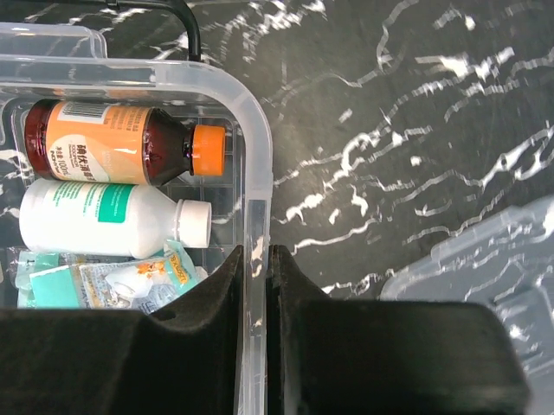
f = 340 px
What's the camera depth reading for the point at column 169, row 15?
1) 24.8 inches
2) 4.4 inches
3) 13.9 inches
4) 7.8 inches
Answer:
4) 7.8 inches
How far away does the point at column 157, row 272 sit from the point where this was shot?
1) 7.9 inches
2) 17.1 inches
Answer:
1) 7.9 inches
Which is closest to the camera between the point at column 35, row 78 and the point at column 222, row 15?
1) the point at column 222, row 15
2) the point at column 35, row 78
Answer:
2) the point at column 35, row 78
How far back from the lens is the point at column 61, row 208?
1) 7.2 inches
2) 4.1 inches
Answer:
1) 7.2 inches
